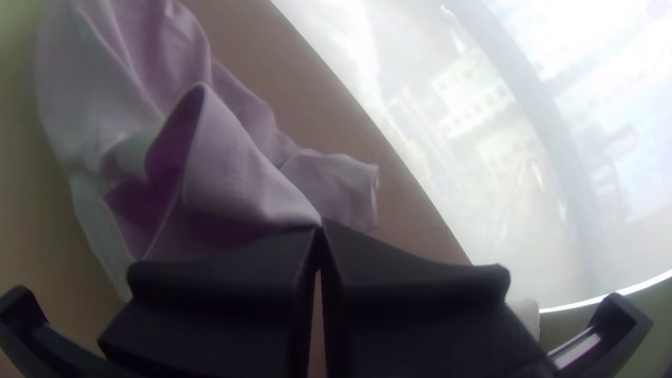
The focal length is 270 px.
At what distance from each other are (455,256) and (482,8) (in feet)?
1.473

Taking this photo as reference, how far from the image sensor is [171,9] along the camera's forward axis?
0.761 ft

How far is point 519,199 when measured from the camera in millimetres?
504

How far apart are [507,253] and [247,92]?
66.2 centimetres

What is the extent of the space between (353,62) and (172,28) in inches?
11.76

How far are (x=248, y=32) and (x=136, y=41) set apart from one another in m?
0.170

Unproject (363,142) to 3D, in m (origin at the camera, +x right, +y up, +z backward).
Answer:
(0.038, 0.063, -0.371)

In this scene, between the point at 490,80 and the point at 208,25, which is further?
the point at 490,80

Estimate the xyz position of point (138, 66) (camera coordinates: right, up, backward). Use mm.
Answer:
(-208, 123, -211)

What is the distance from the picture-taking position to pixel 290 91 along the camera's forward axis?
1.111 feet

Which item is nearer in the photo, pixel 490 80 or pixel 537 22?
pixel 537 22

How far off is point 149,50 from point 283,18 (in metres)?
0.234

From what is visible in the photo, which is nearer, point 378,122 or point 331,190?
point 331,190

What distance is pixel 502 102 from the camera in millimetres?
446

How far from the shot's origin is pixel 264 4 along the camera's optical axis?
0.366m

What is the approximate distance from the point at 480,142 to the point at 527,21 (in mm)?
270

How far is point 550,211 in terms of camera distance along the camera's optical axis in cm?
45.8

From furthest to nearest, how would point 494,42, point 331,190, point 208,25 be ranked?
1. point 494,42
2. point 208,25
3. point 331,190

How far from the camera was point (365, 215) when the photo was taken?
22.1 cm

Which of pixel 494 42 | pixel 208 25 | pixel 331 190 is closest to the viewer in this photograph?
pixel 331 190

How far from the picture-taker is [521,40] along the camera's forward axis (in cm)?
36.4

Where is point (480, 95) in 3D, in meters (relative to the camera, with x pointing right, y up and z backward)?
(0.293, 0.178, -0.469)

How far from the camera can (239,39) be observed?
32.2 cm
